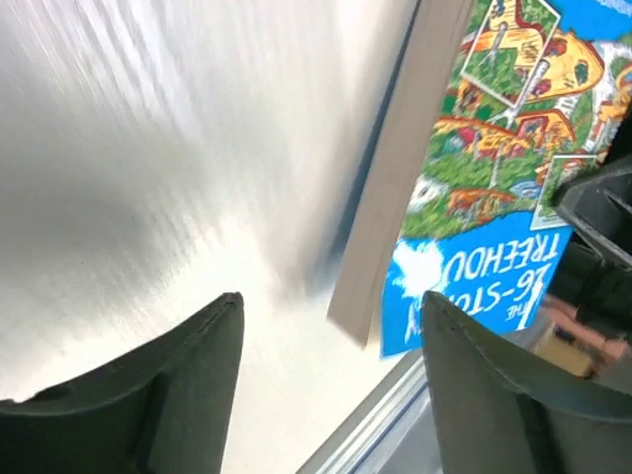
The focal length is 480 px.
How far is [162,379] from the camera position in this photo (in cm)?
8.3

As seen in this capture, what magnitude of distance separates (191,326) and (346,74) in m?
0.10

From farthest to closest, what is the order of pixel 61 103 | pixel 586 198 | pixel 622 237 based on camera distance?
pixel 622 237
pixel 586 198
pixel 61 103

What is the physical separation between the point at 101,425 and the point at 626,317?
49.2 centimetres

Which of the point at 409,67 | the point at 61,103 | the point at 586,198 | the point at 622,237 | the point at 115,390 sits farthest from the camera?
the point at 622,237

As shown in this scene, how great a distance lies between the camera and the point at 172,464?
0.282 ft

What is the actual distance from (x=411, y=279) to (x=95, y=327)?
0.407 feet

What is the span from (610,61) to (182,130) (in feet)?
0.65

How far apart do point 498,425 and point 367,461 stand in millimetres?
409

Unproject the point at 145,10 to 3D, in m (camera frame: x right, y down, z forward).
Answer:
(-0.039, -0.052, 0.110)

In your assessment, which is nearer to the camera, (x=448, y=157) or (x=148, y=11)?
(x=148, y=11)

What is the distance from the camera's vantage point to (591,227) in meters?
0.25

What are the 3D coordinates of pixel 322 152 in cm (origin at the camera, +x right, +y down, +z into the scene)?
(0.3, -3.2, 18.2)

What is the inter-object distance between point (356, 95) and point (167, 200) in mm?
82

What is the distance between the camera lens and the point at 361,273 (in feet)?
0.67

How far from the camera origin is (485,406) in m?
0.08

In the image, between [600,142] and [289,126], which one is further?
[600,142]

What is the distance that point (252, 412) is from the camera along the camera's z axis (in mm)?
241

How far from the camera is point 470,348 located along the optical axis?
0.310ft

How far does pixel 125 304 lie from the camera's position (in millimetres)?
147

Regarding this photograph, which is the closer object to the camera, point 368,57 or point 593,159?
point 368,57

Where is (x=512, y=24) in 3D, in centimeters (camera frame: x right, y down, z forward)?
(7.3, -7.9, 17.8)

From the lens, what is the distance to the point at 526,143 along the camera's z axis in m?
0.21
